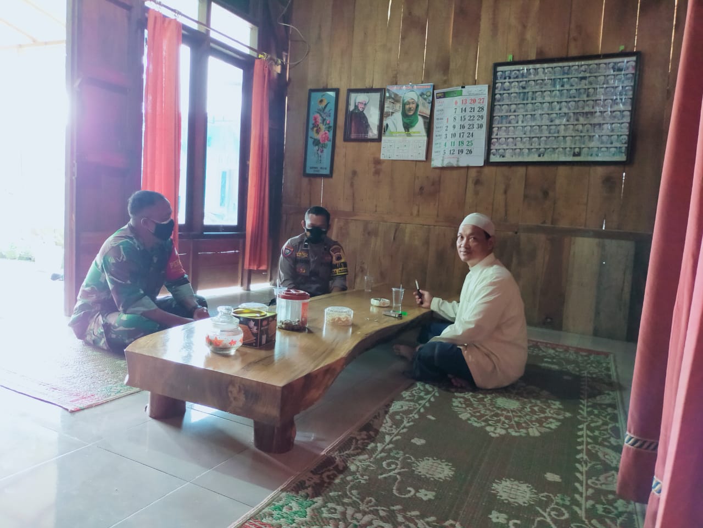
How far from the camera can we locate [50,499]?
1339 millimetres

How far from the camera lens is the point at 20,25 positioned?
6211mm

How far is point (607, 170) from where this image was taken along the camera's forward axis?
3949 mm

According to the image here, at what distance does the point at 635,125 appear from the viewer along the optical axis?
151 inches

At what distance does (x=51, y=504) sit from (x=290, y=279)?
220cm

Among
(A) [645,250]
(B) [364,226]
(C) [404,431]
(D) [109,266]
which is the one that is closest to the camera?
(C) [404,431]

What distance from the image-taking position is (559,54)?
4.07m

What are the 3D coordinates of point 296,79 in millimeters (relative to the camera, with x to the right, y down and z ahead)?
(-592, -1975, 5199)

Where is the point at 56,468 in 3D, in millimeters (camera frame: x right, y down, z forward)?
(-906, 629, 1492)

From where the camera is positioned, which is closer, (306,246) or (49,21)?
(306,246)

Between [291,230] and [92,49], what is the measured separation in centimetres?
251

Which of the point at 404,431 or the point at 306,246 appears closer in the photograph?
the point at 404,431

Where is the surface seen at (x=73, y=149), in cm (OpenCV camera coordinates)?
(-188, -78, 328)

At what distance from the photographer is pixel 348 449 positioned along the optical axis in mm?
1754

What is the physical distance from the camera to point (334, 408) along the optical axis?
215 cm

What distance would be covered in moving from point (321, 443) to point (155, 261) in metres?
1.55

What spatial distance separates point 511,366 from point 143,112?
3176 millimetres

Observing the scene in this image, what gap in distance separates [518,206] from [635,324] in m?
1.35

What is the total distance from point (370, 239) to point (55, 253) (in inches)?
141

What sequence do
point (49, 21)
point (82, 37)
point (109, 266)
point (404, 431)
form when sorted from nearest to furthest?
point (404, 431), point (109, 266), point (82, 37), point (49, 21)

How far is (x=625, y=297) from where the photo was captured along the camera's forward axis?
13.0 feet

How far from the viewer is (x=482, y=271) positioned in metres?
2.46
